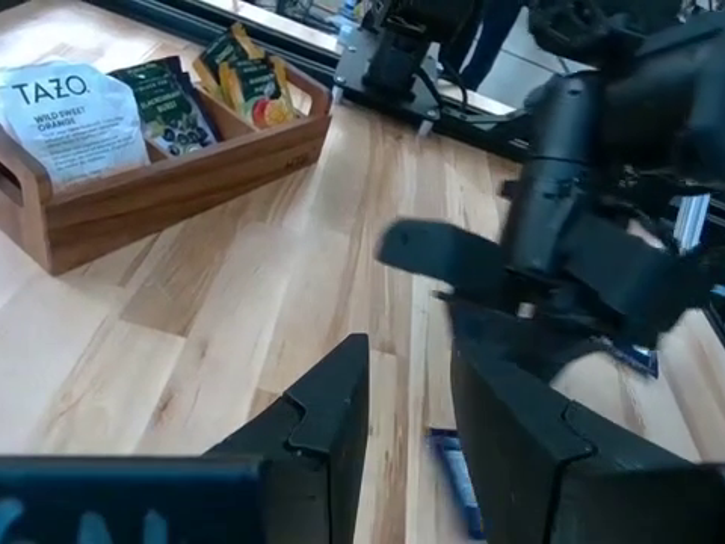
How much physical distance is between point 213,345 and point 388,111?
0.379 meters

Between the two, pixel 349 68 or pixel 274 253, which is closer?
pixel 274 253

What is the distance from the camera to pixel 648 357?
1.267ft

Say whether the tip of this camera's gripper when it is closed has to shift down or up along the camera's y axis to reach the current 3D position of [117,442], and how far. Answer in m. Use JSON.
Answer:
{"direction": "down", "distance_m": 0.057}

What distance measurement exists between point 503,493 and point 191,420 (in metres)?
0.199

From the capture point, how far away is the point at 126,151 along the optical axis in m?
0.289

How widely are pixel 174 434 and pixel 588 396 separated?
27.3 centimetres

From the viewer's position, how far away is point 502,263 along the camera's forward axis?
25.5cm

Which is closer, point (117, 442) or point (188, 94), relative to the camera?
point (117, 442)

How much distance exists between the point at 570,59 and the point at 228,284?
23.3 cm

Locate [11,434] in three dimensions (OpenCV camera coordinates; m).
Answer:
(-0.151, 0.070, 0.211)

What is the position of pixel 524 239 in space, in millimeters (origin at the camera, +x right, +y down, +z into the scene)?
(82, -16, 246)

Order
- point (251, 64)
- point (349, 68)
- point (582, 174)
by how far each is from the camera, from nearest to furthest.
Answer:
point (582, 174), point (251, 64), point (349, 68)

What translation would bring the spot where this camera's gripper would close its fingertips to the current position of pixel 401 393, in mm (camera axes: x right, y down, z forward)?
(10, 53, 184)

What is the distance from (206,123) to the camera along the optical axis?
364 millimetres

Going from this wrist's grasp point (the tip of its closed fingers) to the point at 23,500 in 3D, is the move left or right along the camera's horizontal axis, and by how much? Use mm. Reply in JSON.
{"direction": "left", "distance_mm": 37}

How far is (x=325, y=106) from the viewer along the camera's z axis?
1.345 ft

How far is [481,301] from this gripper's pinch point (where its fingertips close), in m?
0.151

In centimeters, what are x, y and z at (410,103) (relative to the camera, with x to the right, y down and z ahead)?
(5.4, -19.1, 55.4)

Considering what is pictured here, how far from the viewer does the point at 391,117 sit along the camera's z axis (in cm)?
56.8

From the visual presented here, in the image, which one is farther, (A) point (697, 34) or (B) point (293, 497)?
(A) point (697, 34)

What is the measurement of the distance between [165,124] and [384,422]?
9.62 inches

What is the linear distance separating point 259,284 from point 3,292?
0.135m

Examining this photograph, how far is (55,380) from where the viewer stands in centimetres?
23.4

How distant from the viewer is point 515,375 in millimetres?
84

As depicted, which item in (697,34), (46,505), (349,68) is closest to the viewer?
(46,505)

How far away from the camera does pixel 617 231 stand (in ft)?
0.726
